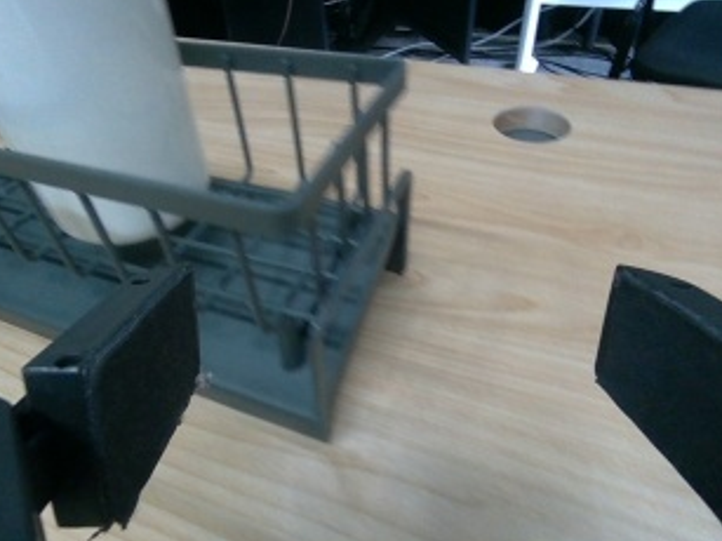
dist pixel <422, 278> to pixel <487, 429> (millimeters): 81
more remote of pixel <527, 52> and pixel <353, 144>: pixel <527, 52>
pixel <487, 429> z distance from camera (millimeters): 187
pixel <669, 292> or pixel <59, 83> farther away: pixel <59, 83>
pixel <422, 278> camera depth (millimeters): 245
